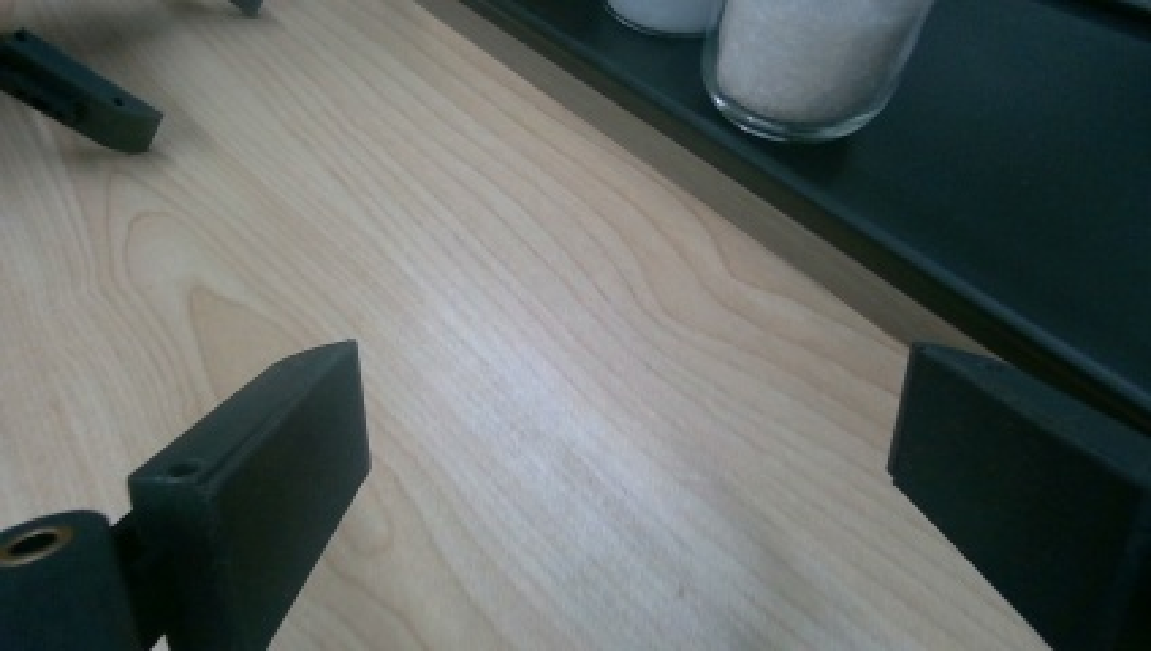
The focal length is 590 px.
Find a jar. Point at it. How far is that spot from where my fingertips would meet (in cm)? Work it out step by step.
Where the fingertips would meet: pixel (620, 371), depth ≈ 11.2 cm
Jar: pixel (804, 58), depth ≈ 14.6 cm
Forward = object depth - fingertip depth = 14.6 - 11.2 = 3.4 cm
Right of the fingertips ≈ 4.9 cm
Down from the fingertips ≈ -7.5 cm
Straight-line distance = √(forward² + right² + down²) = √(3.4² + 4.9² + (-7.5)²) = 9.6 cm
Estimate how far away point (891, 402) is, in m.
0.136
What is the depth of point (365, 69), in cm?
21.5
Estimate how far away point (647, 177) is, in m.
0.180
